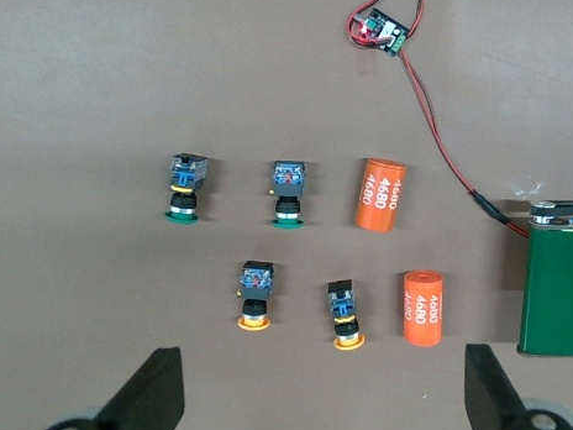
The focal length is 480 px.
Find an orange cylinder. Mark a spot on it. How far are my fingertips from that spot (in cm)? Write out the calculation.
Where the fingertips would meet: pixel (327, 356), depth ≈ 16.4 cm
Orange cylinder: pixel (382, 183), depth ≈ 54.2 cm
Forward = object depth − fingertip depth = 54.2 − 16.4 = 37.8 cm
Right of the fingertips ≈ 3.9 cm
Down from the fingertips ≈ -5.4 cm
Straight-line distance = √(forward² + right² + down²) = √(37.8² + 3.9² + (-5.4)²) = 38.4 cm
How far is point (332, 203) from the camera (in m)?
0.589
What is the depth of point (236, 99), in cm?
56.4
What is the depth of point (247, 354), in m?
0.616
